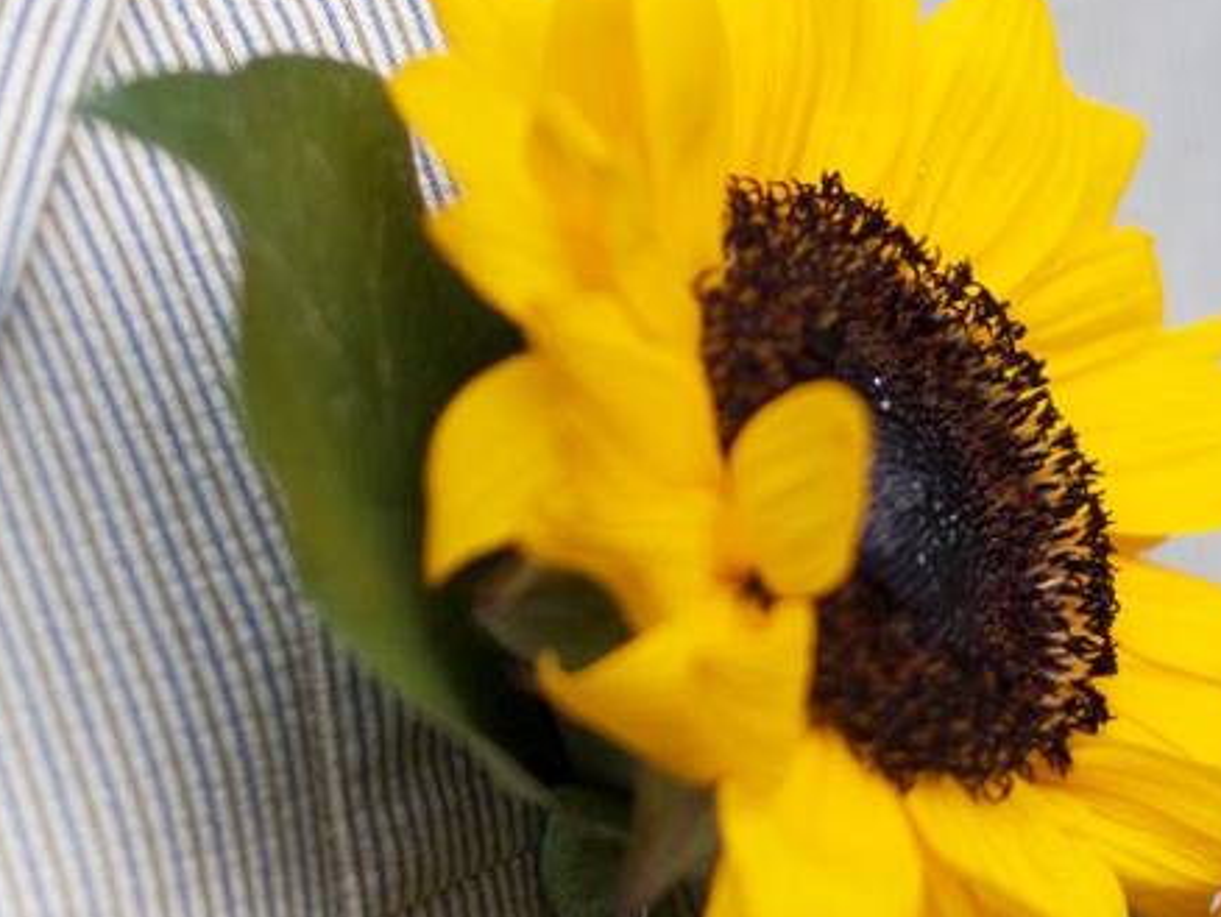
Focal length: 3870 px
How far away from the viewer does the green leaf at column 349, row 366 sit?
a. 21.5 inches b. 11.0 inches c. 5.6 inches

b

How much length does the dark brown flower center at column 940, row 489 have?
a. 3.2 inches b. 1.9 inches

b

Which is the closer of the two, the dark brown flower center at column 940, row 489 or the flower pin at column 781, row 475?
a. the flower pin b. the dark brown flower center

a

